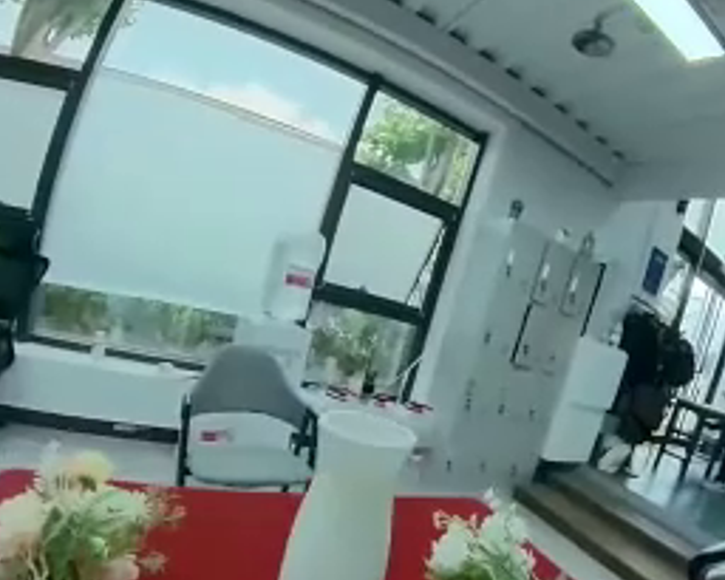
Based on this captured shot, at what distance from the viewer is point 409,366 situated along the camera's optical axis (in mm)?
3271

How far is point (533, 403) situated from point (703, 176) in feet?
7.027

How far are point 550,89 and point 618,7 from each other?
1018 millimetres

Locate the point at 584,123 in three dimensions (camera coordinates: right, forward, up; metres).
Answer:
(1.611, 3.019, 1.374)

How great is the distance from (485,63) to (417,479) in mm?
2848

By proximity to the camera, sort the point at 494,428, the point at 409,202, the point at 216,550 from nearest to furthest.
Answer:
the point at 216,550 → the point at 494,428 → the point at 409,202

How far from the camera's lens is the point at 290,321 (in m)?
2.389

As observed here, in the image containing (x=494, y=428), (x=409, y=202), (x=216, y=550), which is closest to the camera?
(x=216, y=550)

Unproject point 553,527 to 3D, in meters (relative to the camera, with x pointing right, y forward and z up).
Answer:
(1.158, 2.231, -1.500)

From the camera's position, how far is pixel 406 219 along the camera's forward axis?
3.222m

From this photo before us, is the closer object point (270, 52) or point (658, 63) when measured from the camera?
point (658, 63)

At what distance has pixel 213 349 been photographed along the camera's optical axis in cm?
292.2

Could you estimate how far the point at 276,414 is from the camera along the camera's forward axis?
1.745 meters

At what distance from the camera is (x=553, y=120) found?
3.003 metres

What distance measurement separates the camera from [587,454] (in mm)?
2876

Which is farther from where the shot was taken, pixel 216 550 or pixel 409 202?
pixel 409 202

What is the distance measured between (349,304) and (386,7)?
193.5 cm

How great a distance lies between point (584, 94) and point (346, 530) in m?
3.209

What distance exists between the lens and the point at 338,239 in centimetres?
307.1

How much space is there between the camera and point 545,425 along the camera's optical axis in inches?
109.80

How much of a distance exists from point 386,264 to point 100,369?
1.939 metres

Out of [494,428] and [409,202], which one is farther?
[409,202]

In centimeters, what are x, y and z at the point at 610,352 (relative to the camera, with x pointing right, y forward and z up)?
(183.5, 282.6, -41.2)
